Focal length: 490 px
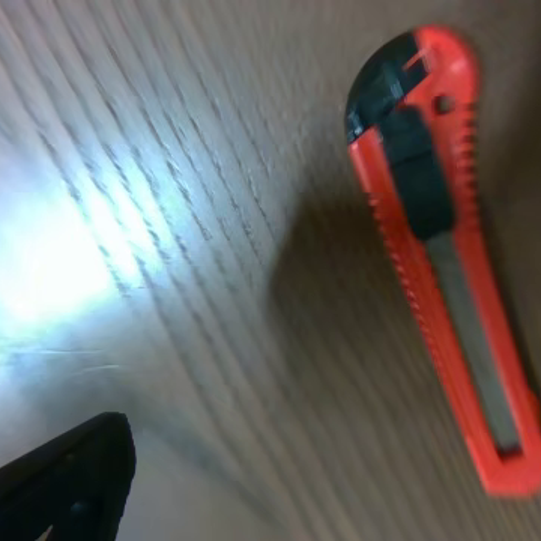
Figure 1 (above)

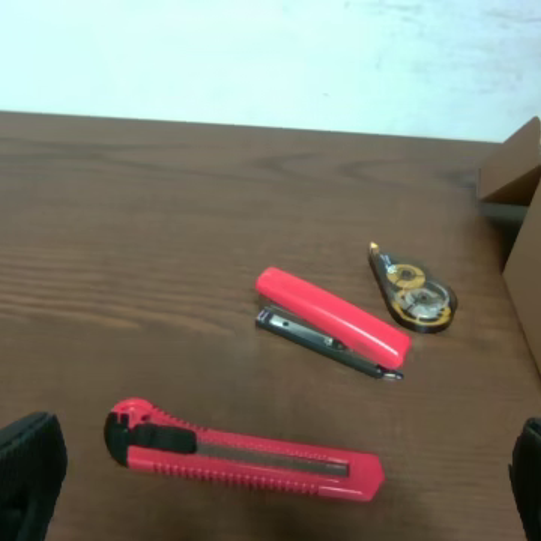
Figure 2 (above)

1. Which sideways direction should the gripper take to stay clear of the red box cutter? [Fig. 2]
right
